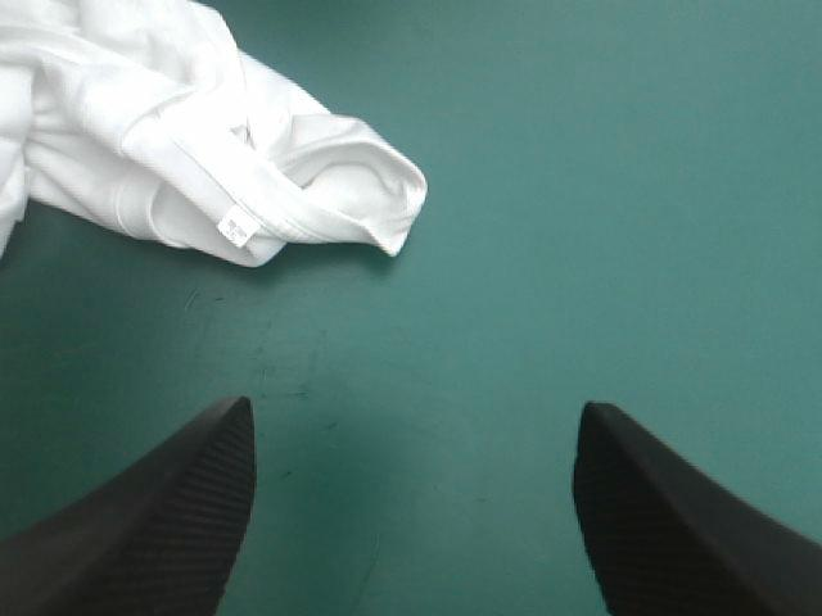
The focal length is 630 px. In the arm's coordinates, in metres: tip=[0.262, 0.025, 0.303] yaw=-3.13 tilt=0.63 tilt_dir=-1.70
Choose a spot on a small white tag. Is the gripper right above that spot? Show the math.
Small white tag: at (238, 225)
Going straight down, the gripper lands at: (366, 444)
Gap right in the image ~ -0.068 m
Gap up in the image ~ 0.104 m
Image right, in the arm's axes = (cos(yaw), sin(yaw)) = (cos(-3.13), sin(-3.13)) = (-1.000, -0.012)
Image up, in the arm's axes = (-sin(yaw), cos(yaw)) = (0.012, -1.000)
Move = gap right * image right + gap up * image up = -0.068 * (-1.000, -0.012) + 0.104 * (0.012, -1.000) = (0.069, -0.103) m
Goal = tip + move = (0.262, 0.025) + (0.069, -0.103) = (0.331, -0.078) m
Distance to move = sqrt(0.069**2 + (-0.103)**2) = 0.124 m
Lined up (within 0.02 m)? 0.124 >= 0.02, so no
